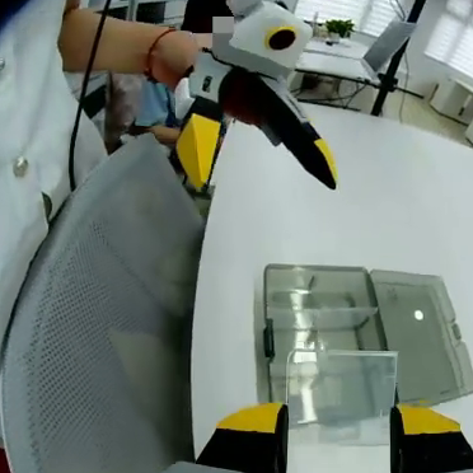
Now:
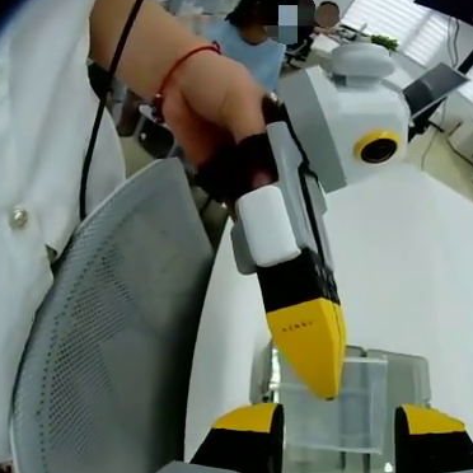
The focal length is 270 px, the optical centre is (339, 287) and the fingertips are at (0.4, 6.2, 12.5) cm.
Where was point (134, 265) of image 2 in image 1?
[124, 226]
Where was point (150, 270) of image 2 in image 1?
[141, 231]
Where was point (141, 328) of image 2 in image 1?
[138, 286]
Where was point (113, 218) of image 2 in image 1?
[102, 183]
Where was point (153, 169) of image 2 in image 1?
[133, 142]
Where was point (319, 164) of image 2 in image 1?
[249, 65]
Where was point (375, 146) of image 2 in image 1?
[278, 38]
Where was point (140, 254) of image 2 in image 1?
[131, 215]
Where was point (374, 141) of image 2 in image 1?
[275, 34]
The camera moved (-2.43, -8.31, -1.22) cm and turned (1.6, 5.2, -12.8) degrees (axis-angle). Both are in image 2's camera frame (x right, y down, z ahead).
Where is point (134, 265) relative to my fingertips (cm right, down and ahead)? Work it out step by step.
Match in image 1: (124, 226)
Lens distortion: too large to triangulate
Depth ≈ 19.8 cm
Right of the camera ≈ -19.1 cm
Down from the camera ≈ -2.1 cm
From the fingertips = (right, down, depth) - fingertips = (-19.1, -2.1, 19.8) - (0.4, 6.2, 12.5) = (-19.5, -8.3, 7.3) cm
Is that point where the fingertips would close? no
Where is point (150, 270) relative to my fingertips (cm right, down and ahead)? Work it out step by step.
Match in image 1: (141, 231)
Lens distortion: too large to triangulate
Depth ≈ 22.3 cm
Right of the camera ≈ -18.9 cm
Down from the camera ≈ -1.7 cm
From the fingertips = (right, down, depth) - fingertips = (-18.9, -1.7, 22.3) - (0.4, 6.2, 12.5) = (-19.3, -7.9, 9.8) cm
Is that point where the fingertips would close? no
